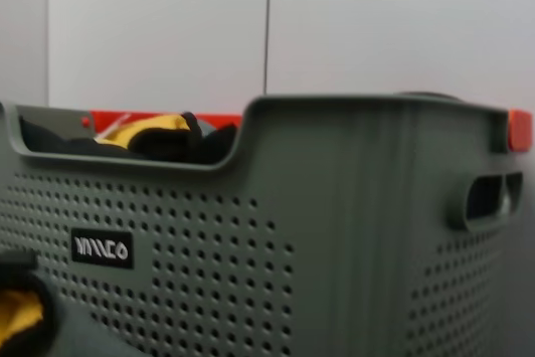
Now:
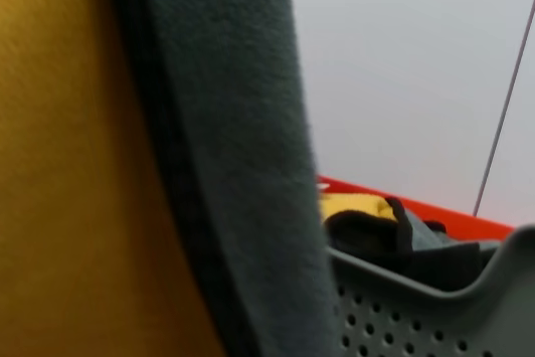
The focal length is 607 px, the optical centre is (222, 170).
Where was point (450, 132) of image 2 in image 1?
[230, 48]
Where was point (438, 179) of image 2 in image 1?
[231, 91]
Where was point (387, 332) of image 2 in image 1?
[185, 210]
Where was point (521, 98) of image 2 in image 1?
[277, 6]
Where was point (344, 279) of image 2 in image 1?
[146, 180]
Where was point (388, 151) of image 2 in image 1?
[186, 77]
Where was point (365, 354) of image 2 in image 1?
[174, 232]
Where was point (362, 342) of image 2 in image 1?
[169, 224]
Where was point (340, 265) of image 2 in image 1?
[139, 170]
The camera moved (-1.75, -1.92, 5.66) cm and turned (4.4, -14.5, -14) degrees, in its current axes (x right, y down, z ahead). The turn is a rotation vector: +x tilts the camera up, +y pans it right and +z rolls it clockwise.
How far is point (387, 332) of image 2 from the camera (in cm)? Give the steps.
In image 1: (185, 210)
Lens distortion: small
Without the rotation = (185, 210) rotated by (-4.4, 14.5, 14) degrees = (324, 267)
Shift in y = 267 − 332 = -65 px
Pixels from centre = 267 − 170 = 97 px
Depth = (focal length × move down − pixels from centre × move ahead) ÷ shift = (607 × (-1.92) − 97 × 5.66) ÷ (-65) = (-1165.44 − 549.02) ÷ (-65) = -1714.46 ÷ (-65) = 26.4 cm
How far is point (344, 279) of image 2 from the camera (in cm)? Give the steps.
In image 1: (146, 180)
Lens distortion: small
Without the rotation = (146, 180) rotated by (-4.4, 14.5, 14) degrees = (293, 227)
Shift in y = 227 − 279 = -52 px
Pixels from centre = 227 − 170 = 57 px
Depth = (focal length × move down − pixels from centre × move ahead) ÷ shift = (607 × (-1.92) − 57 × 5.66) ÷ (-52) = (-1165.44 − 322.62) ÷ (-52) = -1488.06 ÷ (-52) = 28.6 cm
